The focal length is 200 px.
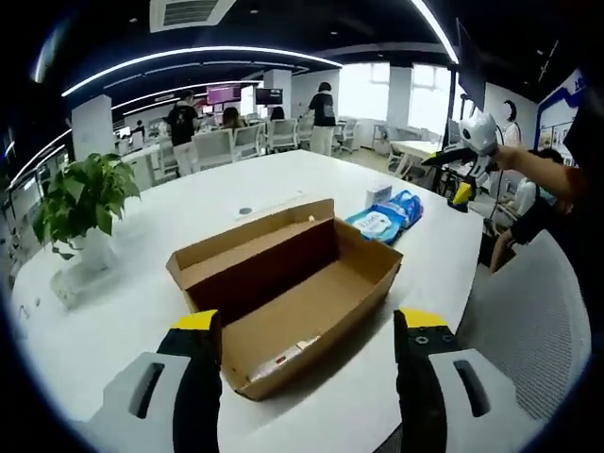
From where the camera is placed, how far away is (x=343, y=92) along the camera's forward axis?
4.882 metres

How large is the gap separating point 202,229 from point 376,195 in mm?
505

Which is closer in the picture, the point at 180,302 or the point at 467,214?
the point at 180,302

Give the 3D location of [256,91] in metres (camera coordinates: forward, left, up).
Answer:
(3.068, 1.002, 2.510)

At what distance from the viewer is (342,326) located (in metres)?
0.209

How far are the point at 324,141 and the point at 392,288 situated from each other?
3509 mm

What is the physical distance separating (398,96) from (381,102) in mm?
529

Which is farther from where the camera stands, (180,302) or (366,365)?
(180,302)

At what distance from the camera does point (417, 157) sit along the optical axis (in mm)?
2018

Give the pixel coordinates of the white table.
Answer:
[141,311]

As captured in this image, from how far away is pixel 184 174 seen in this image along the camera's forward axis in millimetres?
2276

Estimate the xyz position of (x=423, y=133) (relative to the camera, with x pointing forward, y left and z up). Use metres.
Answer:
(3.296, -2.329, 1.851)

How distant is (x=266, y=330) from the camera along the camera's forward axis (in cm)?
26.5

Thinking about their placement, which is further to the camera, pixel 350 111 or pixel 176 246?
pixel 350 111

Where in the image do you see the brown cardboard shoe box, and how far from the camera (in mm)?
(292, 292), 332 mm

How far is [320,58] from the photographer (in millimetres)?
4041

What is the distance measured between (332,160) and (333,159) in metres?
0.020

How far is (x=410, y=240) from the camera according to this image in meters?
0.466

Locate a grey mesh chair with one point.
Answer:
(528, 311)

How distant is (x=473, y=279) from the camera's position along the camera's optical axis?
334 mm
